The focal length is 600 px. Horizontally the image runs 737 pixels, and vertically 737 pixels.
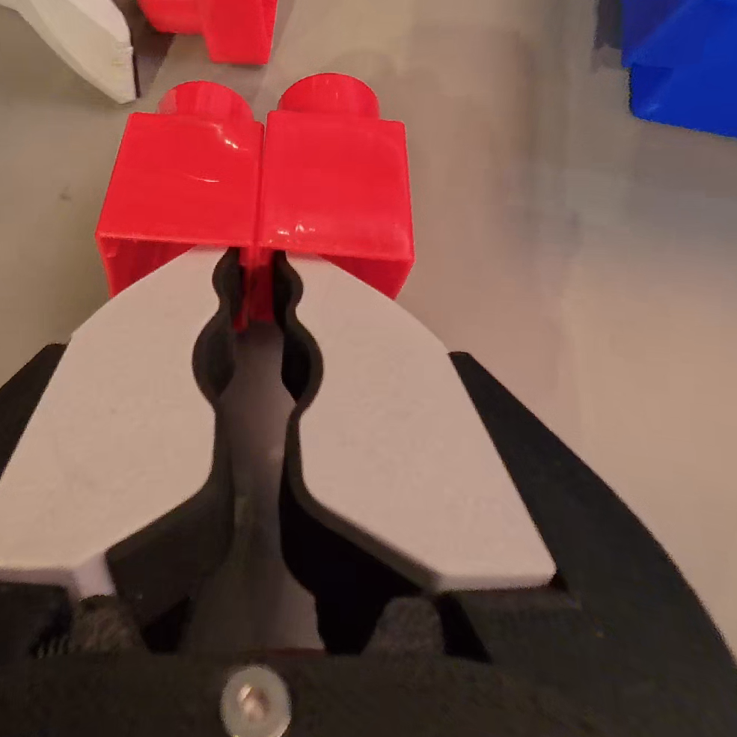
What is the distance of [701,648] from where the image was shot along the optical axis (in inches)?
2.76

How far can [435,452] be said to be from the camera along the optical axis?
83 millimetres

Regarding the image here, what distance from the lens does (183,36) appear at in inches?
6.75

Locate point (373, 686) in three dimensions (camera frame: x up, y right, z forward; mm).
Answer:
(-26, -1, 57)

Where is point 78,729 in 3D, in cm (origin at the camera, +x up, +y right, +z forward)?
(-2.9, -2.4, 5.0)

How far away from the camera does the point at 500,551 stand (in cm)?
7.4

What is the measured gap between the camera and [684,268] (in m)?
0.192

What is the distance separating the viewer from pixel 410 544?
73 millimetres

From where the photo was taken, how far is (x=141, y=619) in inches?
2.89

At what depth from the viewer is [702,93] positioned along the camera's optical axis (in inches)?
7.19

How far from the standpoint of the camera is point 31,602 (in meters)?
0.060
